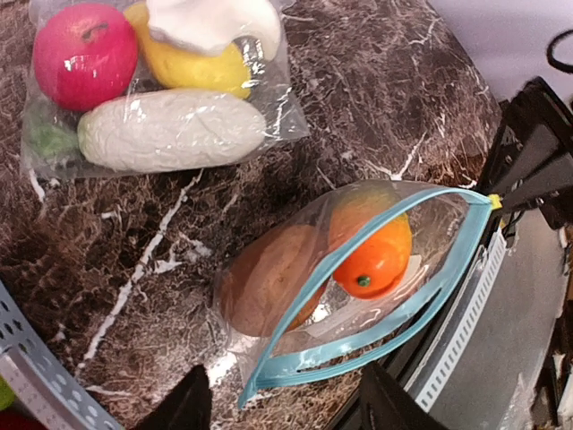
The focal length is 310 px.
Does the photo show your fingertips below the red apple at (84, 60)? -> Yes.
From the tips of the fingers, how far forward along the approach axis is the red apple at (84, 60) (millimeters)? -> Roughly 104 mm.
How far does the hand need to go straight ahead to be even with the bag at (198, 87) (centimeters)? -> Roughly 14.5 cm.
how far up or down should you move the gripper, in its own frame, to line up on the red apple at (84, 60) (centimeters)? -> 11.5 cm up.
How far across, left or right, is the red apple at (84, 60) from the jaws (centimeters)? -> 11.9 cm to the left.
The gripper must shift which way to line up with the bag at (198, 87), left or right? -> Left.
